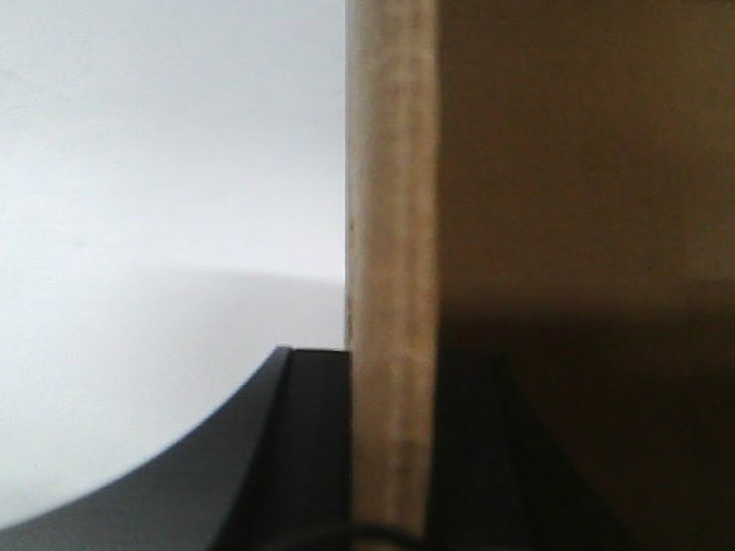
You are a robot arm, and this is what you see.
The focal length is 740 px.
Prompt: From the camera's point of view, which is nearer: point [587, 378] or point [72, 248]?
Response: Point [587, 378], it seems.

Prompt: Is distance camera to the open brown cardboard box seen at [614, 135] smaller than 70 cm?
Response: yes

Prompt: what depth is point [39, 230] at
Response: Looks like 38 cm.

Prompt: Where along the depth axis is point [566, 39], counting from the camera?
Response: That's 32 cm.

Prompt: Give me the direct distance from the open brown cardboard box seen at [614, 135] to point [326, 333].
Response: ~16 cm

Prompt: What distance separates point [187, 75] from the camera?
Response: 40 cm, roughly.

